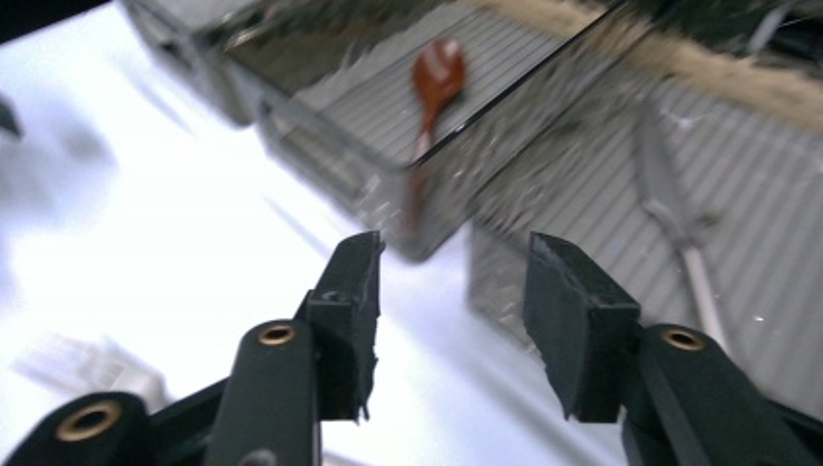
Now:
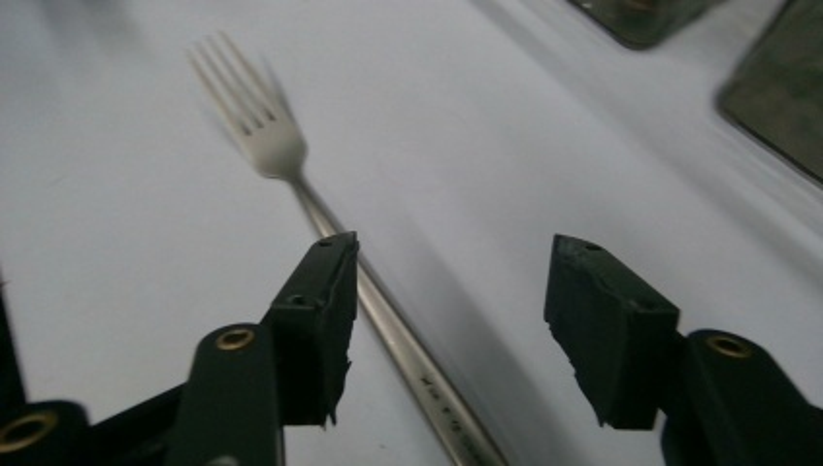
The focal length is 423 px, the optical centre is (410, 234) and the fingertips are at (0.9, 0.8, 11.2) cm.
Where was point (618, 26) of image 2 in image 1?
[402, 247]
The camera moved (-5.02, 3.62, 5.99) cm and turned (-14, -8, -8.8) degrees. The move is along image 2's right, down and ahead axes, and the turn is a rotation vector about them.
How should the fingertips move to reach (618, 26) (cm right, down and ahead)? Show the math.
Same point in image 1: (402, 247)
Lens distortion: small
With the camera's turn undone = (402, 247) rotated by (14, 8, 8.8) degrees = (468, 145)
Shift in x = 468 - 618 = -150 px
Pixels from centre = 468 - 410 = 58 px
Depth = (focal length * move right - pixels from centre * move ahead) / shift = (423 * (-5.02) - 58 * 5.99) / (-150) = (-2123.46 - 347.42) / (-150) = -2470.88 / (-150) = 16.5 cm
Right of the camera = (x - centre x) * depth / focal length = (618 - 410) * 16.5 / 423 = 8.1 cm
Down from the camera = (y - centre y) * depth / focal length = (26 - 234) * 16.5 / 423 = -8.1 cm
From the fingertips = (right, down, depth) - fingertips = (8.1, -8.1, 16.5) - (0.9, 0.8, 11.2) = (7.2, -8.9, 5.3) cm
Between the fingers? no
